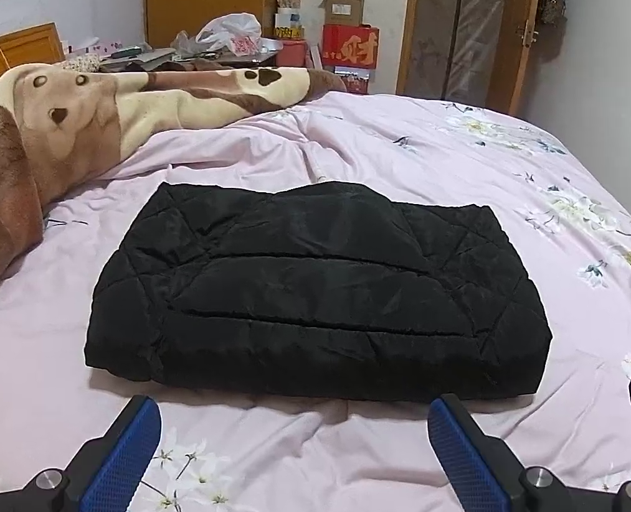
What's the camera's distance to point <337, 66>?
a: 258.3 centimeters b: 121.3 centimeters

a: 258.3 centimeters

Which has more distance from the camera: point <36, 55> or point <108, 147>?
a: point <36, 55> b: point <108, 147>

a: point <36, 55>

Can you tell how far point <466, 382> is from the camera?
a: 35.2 centimeters b: 20.6 centimeters

a: 35.2 centimeters

